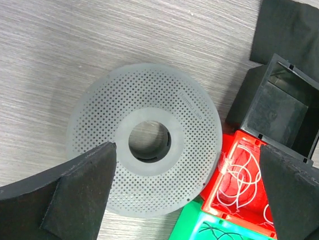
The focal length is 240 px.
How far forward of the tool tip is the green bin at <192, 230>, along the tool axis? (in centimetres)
Looks like 1.4 centimetres.
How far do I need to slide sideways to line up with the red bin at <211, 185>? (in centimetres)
3.1 centimetres to the right, more or less.
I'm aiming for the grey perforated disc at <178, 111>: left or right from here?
That's left.
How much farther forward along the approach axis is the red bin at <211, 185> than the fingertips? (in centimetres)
Around 6.5 centimetres to go.
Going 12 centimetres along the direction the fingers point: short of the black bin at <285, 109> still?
yes
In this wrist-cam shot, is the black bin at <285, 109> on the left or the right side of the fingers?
That's right.
